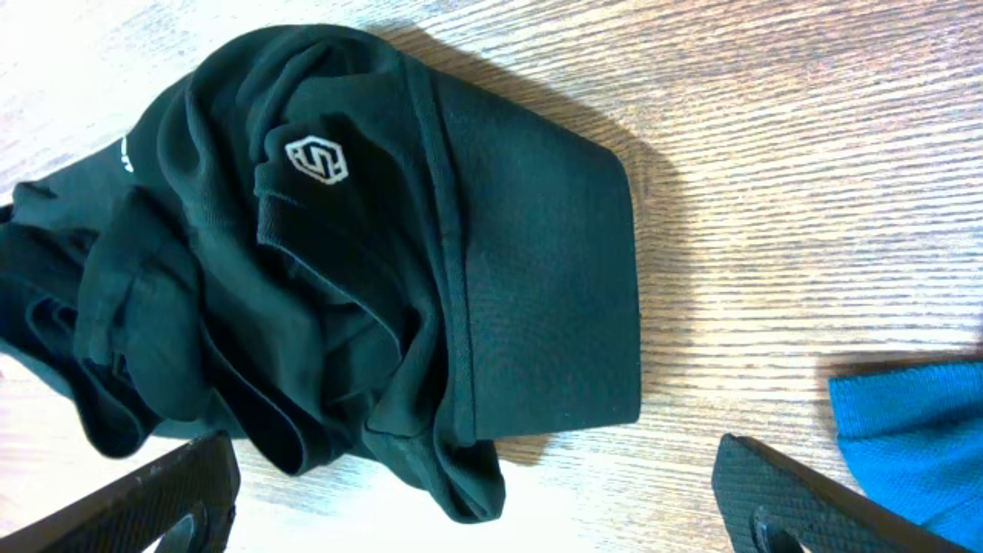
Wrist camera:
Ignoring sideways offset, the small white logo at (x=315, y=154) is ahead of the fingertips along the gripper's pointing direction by 9 centimetres.
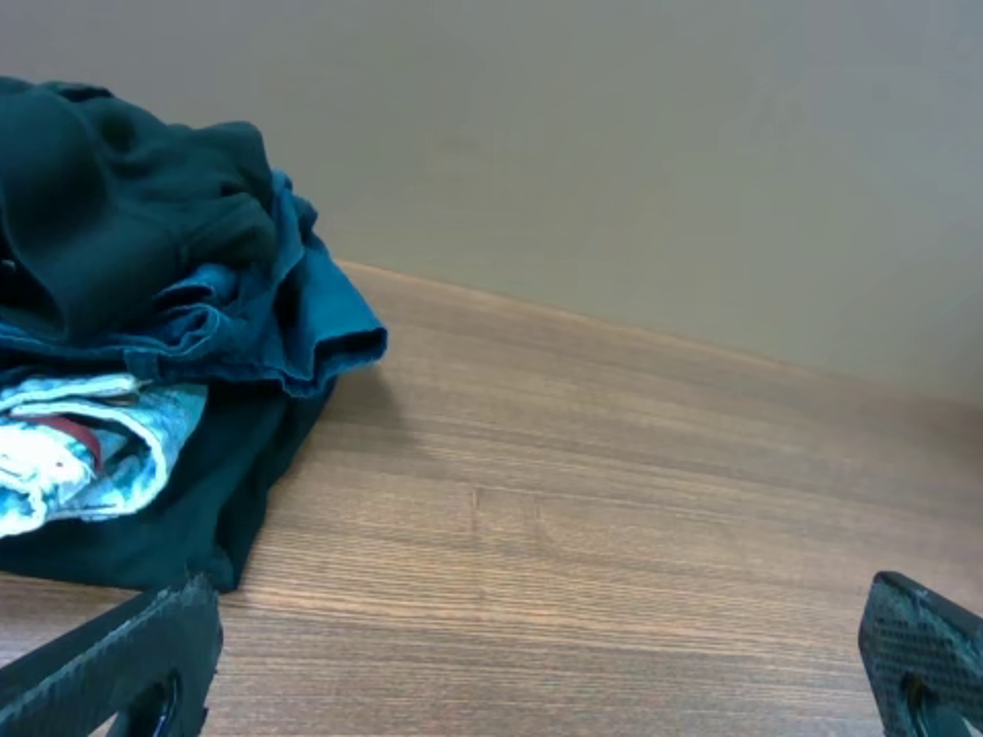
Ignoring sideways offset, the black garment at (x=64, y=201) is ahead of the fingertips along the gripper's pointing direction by 18 centimetres.
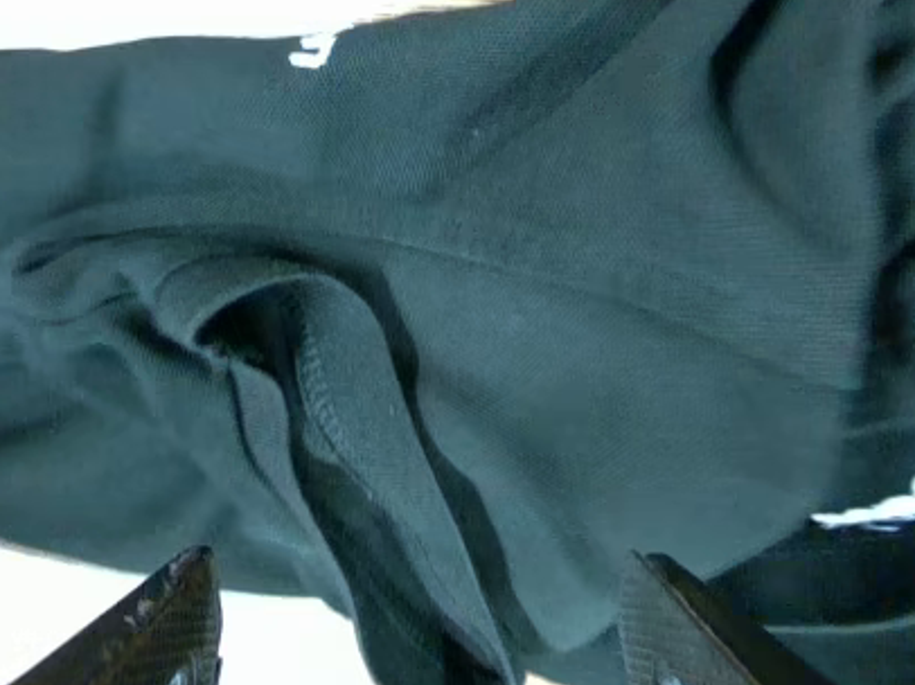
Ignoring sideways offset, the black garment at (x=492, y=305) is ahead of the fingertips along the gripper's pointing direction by 8 centimetres.
